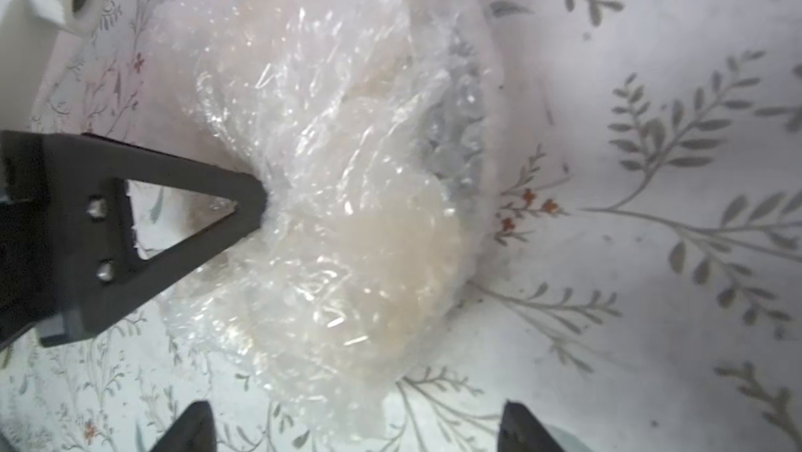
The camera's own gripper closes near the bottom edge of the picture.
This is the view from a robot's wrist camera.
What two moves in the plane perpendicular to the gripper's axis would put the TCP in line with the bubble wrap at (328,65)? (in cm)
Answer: left: 1.0 centimeters, up: 5.3 centimeters
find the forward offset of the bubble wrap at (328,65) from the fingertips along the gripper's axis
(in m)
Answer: about 0.082 meters
